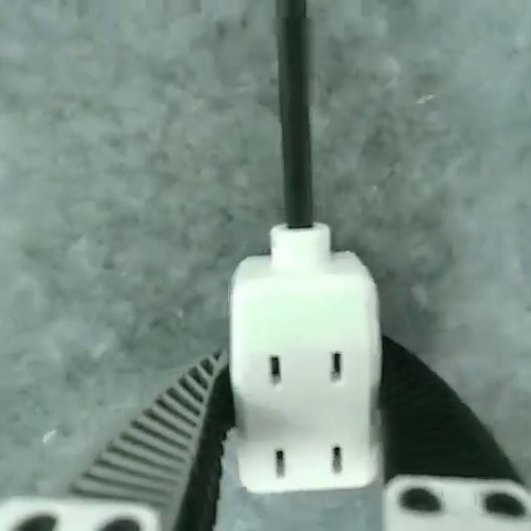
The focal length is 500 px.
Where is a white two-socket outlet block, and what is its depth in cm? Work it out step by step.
Position in the image: (305, 334)
Edges: (305, 230), (305, 489)
Size in pixels = 489 − 230 = 259 px
Actual size ≈ 5.6 cm
Distance = focal length × actual size / size in pixels = 500 × 5.6 / 259 = 10.8 cm
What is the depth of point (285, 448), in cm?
10.6
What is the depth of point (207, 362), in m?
0.11
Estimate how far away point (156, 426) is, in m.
0.09
